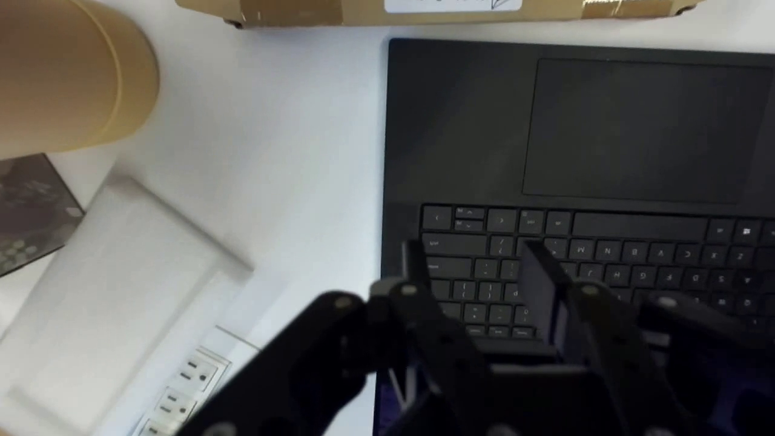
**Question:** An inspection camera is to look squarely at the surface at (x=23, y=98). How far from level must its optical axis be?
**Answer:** 2°

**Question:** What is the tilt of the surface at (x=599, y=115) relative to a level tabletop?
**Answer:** 1°

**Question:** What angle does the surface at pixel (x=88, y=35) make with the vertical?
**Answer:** 3°

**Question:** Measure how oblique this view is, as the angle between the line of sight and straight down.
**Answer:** 17°

